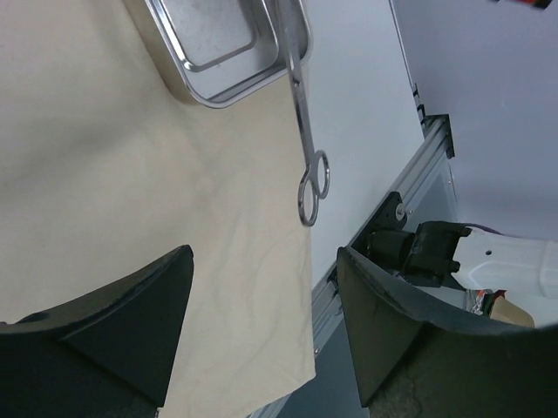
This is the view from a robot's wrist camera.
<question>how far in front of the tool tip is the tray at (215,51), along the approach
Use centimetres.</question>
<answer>23.8 cm.</answer>
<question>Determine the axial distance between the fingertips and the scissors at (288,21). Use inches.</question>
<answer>11.4 in.</answer>
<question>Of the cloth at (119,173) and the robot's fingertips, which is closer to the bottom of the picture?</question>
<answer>The robot's fingertips.</answer>
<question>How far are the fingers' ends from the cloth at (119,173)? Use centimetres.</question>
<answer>18.3 cm.</answer>
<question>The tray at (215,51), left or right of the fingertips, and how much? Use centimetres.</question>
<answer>Left by 5.6 cm.</answer>
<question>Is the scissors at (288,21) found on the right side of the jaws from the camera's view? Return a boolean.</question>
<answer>True</answer>
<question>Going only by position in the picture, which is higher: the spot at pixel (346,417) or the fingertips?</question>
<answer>The fingertips.</answer>
